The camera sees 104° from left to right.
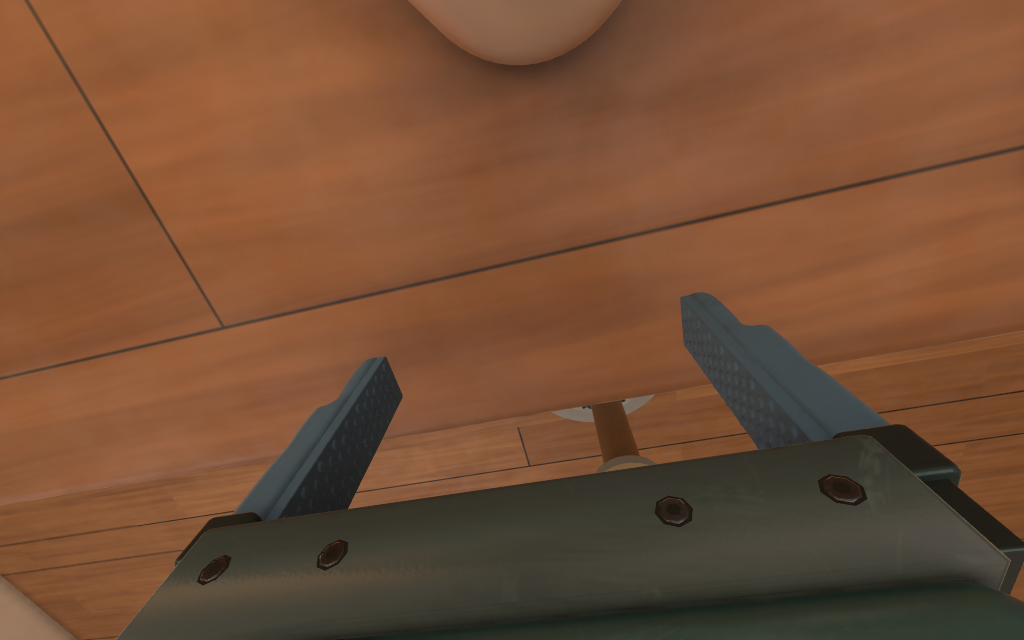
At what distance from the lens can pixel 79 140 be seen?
164 millimetres

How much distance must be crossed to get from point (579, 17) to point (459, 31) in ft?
0.099

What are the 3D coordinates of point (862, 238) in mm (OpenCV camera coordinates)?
(146, -34, 167)

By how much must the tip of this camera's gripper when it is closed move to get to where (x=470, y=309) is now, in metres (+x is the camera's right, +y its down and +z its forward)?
(-0.027, -0.016, 0.036)

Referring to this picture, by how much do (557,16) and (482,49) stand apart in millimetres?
45

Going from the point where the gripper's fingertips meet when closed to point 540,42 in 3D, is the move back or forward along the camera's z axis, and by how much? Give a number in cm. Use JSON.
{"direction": "back", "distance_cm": 4.7}

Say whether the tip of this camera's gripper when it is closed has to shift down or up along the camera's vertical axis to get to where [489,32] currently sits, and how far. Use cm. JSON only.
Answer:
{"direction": "up", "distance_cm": 7.7}

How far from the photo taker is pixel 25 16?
0.147 metres

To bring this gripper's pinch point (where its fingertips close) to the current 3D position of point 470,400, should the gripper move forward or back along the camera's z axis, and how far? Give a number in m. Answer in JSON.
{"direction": "forward", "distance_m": 0.059}

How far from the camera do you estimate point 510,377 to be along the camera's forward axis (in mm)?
204

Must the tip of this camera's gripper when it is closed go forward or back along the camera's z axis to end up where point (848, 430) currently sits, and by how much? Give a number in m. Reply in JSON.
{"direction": "back", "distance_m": 0.079}

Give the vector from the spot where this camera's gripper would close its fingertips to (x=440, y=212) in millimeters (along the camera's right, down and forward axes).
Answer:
(-38, -57, 18)

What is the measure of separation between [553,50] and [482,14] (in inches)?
2.19

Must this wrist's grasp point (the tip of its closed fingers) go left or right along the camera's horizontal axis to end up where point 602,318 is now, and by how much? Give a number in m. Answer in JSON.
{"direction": "right", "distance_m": 0.035}

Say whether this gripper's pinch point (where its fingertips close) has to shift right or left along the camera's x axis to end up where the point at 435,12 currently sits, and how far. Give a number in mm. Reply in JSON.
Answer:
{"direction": "left", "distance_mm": 24}

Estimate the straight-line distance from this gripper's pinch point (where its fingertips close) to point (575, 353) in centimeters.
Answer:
5.0

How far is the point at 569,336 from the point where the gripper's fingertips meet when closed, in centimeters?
4.5

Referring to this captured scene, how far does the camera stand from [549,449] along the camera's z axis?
118.0 centimetres

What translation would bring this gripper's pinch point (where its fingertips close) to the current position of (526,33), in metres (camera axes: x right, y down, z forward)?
(-0.004, -0.077, -0.060)

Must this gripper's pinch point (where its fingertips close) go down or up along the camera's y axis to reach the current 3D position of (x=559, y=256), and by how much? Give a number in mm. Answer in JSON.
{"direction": "up", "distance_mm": 39}
